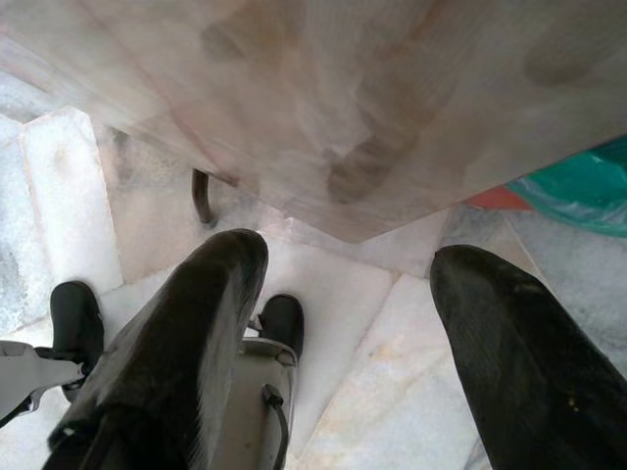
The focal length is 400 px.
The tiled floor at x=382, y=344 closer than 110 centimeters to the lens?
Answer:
yes
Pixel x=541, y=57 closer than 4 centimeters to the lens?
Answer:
no
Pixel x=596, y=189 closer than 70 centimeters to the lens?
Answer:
yes
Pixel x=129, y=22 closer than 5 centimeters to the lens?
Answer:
no
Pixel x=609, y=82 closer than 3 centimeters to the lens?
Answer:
no
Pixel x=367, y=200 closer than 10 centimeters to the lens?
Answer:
no
